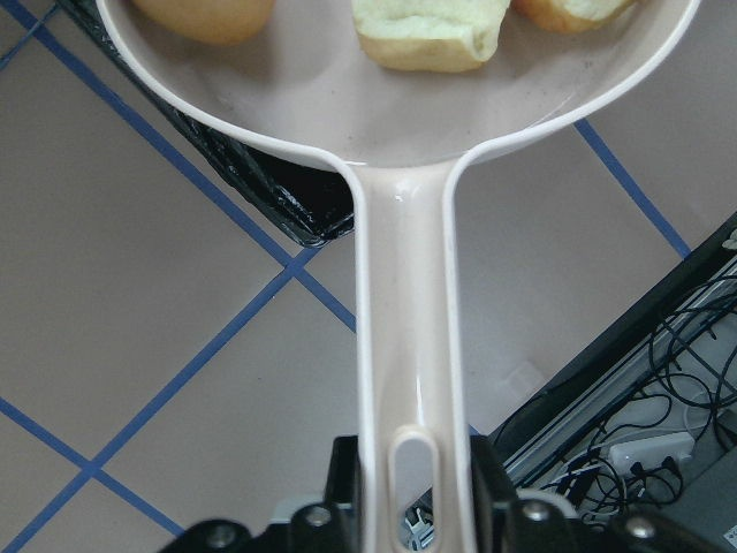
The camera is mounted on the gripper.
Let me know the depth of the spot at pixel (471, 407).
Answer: Around 46.4 cm.
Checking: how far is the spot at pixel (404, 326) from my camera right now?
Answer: Around 15.3 cm.
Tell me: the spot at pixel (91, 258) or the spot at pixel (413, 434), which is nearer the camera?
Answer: The spot at pixel (413, 434).
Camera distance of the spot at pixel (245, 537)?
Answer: Around 10.6 cm.
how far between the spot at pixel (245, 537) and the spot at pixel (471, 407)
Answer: Around 38.0 cm.
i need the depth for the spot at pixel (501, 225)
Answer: Around 42.5 cm.
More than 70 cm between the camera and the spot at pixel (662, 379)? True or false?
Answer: True.
